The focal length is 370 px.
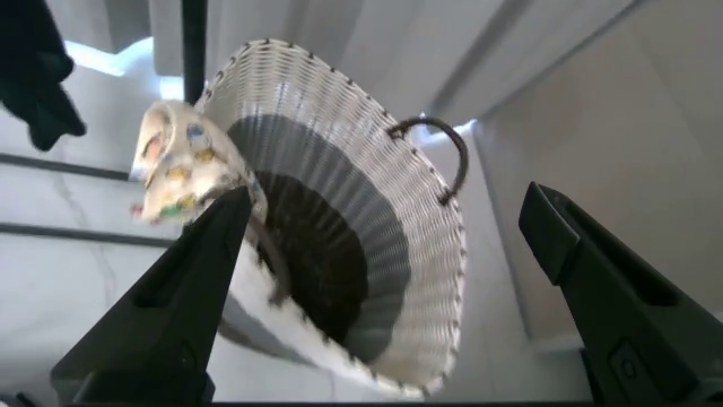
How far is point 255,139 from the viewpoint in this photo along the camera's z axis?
0.666 m

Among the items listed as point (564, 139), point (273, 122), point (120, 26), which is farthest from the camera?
point (564, 139)

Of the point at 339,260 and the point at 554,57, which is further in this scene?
the point at 554,57

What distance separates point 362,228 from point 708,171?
29.15 inches

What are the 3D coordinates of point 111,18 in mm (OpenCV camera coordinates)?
(-555, -416, 806)

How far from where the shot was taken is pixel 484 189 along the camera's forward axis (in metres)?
1.231

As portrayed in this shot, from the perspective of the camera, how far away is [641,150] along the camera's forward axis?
0.871 m

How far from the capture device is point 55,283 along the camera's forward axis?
656mm

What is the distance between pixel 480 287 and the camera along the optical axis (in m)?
1.053

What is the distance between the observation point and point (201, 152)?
349 mm

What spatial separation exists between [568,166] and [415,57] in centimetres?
55.3

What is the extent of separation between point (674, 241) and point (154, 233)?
112.2 cm

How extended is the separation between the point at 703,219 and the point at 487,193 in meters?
0.569

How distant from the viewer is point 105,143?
790 millimetres

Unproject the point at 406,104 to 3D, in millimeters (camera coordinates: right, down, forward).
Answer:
(166, -351, 1286)

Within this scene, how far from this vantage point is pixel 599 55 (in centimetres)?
99.5

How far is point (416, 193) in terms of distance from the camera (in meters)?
0.587

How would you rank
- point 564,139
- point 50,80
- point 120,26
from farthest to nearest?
point 564,139 > point 120,26 > point 50,80

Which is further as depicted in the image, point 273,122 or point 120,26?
point 120,26

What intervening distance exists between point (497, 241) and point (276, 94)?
85.4 centimetres

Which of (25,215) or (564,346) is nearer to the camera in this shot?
(25,215)

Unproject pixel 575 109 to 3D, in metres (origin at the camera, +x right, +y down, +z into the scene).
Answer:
(0.619, -0.271, 1.032)

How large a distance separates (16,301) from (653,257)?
4.207 feet
